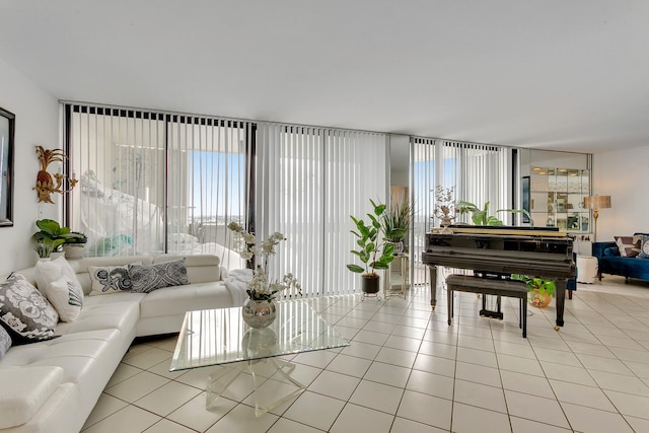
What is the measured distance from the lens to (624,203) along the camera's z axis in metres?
6.21

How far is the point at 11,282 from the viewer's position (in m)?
2.17

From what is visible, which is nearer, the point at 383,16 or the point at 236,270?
the point at 383,16

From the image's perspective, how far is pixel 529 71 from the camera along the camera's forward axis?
2.80 metres

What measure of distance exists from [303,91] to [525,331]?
3.35 meters

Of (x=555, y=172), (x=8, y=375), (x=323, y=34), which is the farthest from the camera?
(x=555, y=172)

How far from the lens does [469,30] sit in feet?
7.20

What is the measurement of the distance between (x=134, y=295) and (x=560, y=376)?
376 centimetres

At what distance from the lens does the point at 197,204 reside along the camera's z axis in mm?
4164

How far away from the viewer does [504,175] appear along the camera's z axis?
19.7 ft

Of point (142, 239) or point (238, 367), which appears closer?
point (238, 367)

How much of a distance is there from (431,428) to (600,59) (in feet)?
10.1

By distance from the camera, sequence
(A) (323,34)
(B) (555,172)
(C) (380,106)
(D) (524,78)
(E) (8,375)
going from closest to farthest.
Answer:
(E) (8,375)
(A) (323,34)
(D) (524,78)
(C) (380,106)
(B) (555,172)

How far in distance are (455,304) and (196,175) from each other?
12.9 feet

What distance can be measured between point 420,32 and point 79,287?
3.41 meters

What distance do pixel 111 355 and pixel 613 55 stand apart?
4348 millimetres

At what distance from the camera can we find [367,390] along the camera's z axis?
2.22m

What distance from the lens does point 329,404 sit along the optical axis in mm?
2070

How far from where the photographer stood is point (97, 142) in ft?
12.5

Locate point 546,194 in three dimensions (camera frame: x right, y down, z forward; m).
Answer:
(4.46, -0.45, 6.36)

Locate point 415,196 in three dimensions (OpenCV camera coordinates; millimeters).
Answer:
(1515, -338, 5273)

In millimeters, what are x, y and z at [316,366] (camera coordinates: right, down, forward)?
(-62, 1230, 2590)
